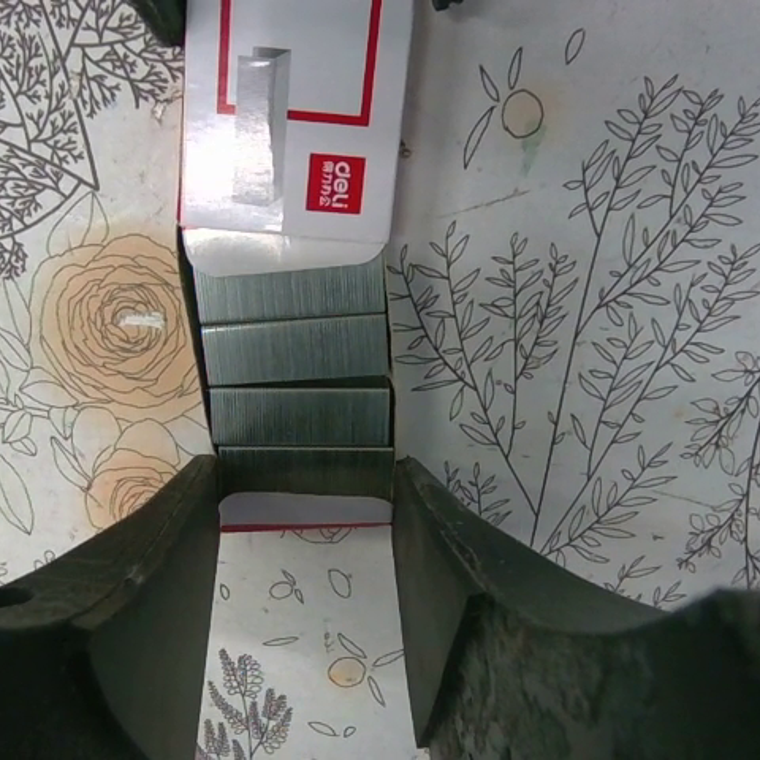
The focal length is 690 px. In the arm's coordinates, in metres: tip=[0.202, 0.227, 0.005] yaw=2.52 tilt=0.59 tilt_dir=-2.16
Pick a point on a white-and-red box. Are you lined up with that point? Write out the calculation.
White-and-red box: pixel (296, 62)
Spot straight below the gripper: (306, 471)
Error right in the picture ≈ 0.000 m
Error up in the picture ≈ 0.080 m
Picture right, in the arm's axes = (cos(yaw), sin(yaw)) = (cos(2.52), sin(2.52)) = (-0.813, 0.582)
Picture up, in the arm's axes = (-sin(yaw), cos(yaw)) = (-0.582, -0.813)
Move = error right × picture right + error up × picture up = 0.000 × (-0.813, 0.582) + 0.080 × (-0.582, -0.813) = (-0.047, -0.065) m
New position = tip + move = (0.202, 0.227) + (-0.047, -0.065) = (0.155, 0.162) m
Length of the move = √((-0.047)² + (-0.065)²) = 0.080 m
Lined up (within 0.02 m)? 0.080 ≥ 0.02, so no
